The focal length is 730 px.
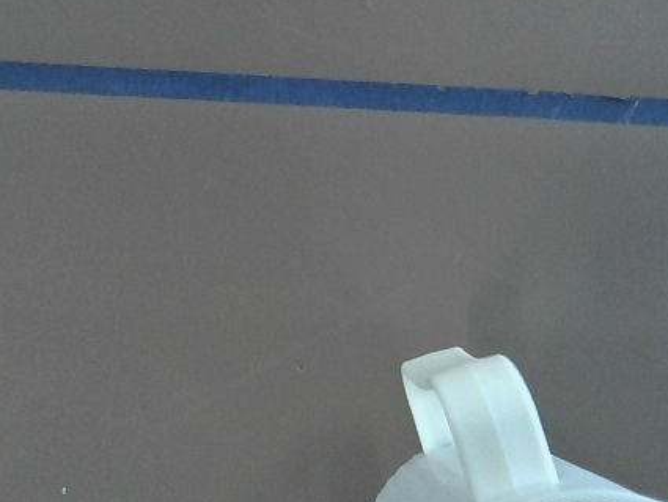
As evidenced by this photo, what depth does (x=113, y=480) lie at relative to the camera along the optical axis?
250 mm

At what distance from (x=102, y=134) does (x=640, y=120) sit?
0.192 metres

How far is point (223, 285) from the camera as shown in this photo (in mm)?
256

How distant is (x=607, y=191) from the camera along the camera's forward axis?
26.5cm

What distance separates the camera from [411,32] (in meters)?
0.265

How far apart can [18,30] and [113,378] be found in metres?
0.125

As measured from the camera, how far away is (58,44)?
0.258 meters

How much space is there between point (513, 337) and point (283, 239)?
0.089m

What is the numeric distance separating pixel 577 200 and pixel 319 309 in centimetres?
10.1

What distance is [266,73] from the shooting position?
0.261m

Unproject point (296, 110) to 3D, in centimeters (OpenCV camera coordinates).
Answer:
(-1.3, -4.9, 26.1)

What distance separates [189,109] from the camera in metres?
0.259

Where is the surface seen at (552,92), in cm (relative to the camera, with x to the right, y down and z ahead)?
(7.9, -5.7, 26.6)

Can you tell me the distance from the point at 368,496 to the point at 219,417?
5.9 centimetres

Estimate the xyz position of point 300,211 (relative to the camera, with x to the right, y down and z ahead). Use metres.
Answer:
(-0.012, -0.014, 0.259)

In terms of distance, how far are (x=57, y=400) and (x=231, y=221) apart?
8.6 cm

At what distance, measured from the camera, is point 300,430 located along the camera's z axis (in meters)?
0.254

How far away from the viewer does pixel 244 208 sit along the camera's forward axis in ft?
0.846
